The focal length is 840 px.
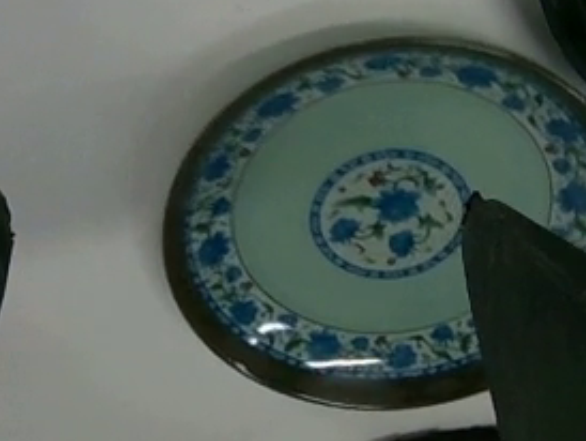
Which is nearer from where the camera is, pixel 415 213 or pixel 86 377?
pixel 415 213

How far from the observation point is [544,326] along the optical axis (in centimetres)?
11.1

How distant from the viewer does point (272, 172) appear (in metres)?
0.270

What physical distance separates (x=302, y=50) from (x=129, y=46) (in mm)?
52

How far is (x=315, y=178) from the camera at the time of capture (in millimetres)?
273

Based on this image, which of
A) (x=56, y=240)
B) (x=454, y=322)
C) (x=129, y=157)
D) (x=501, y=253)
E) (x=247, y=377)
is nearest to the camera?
(x=501, y=253)

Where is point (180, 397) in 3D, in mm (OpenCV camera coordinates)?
(-44, 68, 339)

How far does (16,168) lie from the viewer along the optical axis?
271 mm

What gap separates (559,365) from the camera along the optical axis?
106 millimetres

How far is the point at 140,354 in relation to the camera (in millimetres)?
324

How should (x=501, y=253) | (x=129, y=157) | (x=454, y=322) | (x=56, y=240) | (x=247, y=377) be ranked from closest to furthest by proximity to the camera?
1. (x=501, y=253)
2. (x=129, y=157)
3. (x=56, y=240)
4. (x=454, y=322)
5. (x=247, y=377)

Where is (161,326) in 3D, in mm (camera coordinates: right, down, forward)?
(-49, 38, 315)

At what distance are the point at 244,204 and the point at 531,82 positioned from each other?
0.098 meters

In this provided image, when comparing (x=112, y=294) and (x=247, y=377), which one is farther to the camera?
(x=247, y=377)

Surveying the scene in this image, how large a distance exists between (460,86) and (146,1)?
0.097m

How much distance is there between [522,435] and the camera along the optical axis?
0.402 feet

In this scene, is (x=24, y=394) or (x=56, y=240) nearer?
(x=56, y=240)

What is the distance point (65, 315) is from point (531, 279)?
0.751 ft

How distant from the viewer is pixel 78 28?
0.241 metres

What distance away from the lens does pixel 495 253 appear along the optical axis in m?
0.134

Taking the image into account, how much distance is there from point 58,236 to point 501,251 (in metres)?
0.194

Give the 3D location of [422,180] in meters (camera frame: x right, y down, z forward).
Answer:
(0.042, -0.013, 0.275)

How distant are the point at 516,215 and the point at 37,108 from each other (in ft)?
0.565
